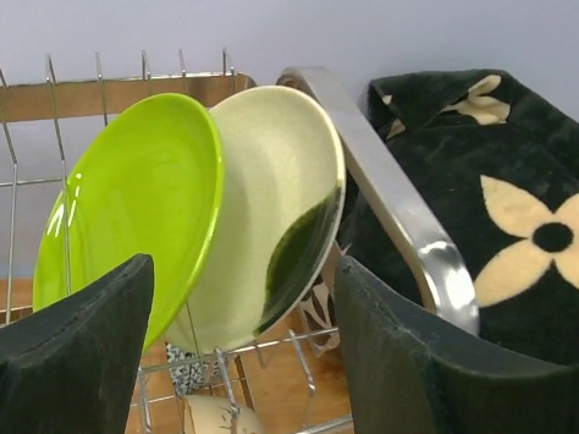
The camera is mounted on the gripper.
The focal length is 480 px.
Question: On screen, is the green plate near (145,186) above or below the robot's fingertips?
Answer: above

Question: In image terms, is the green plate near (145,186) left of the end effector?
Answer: yes

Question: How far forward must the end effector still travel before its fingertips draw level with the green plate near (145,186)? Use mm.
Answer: roughly 91 millimeters

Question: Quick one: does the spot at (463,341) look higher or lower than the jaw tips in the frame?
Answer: lower

